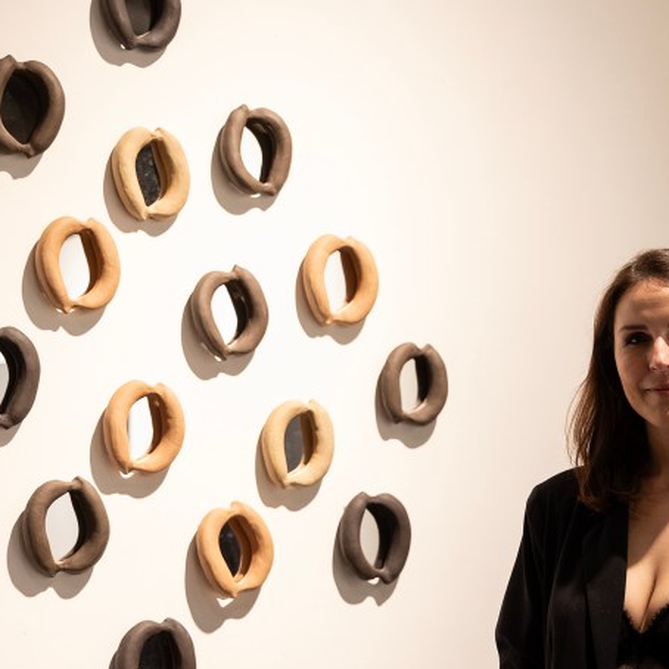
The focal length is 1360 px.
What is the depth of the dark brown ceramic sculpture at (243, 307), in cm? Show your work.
Edge pixels: (234, 266), (233, 357)
Real size ~ 13.2 cm
Apparent size = sqrt((234 - 233)**2 + (357 - 266)**2) = 91 px
Distance = focal length * real size / apparent size = 1360 * 13.2 / 91 = 197.3 cm
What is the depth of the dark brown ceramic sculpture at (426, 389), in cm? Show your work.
Edge pixels: (413, 343), (413, 426)
Real size ~ 13.5 cm
Apparent size = 426 - 343 = 83 px
Distance = focal length * real size / apparent size = 1360 * 13.5 / 83 = 221.2 cm
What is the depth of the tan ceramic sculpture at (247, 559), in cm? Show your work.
Edge pixels: (234, 502), (234, 598)
Real size ~ 14.0 cm
Apparent size = 598 - 502 = 96 px
Distance = focal length * real size / apparent size = 1360 * 14.0 / 96 = 198.3 cm
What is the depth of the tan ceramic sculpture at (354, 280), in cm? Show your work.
Edge pixels: (337, 236), (337, 326)
Real size ~ 13.9 cm
Apparent size = 326 - 236 = 90 px
Distance = focal length * real size / apparent size = 1360 * 13.9 / 90 = 210.0 cm
